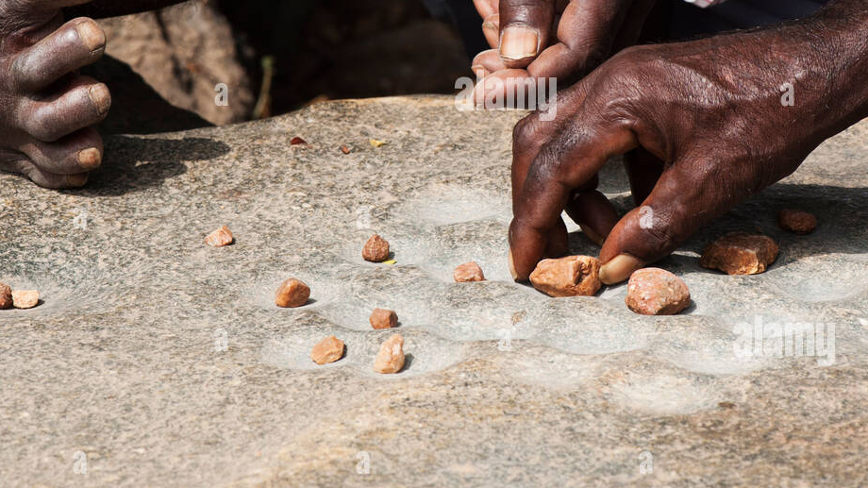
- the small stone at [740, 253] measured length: 30 millimeters.
